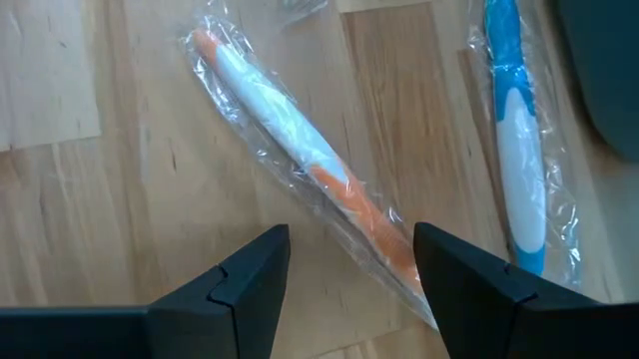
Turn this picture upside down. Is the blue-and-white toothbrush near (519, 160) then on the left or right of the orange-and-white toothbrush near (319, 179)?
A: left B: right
A
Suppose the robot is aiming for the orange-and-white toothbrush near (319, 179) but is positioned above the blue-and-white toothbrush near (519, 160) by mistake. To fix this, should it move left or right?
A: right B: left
B
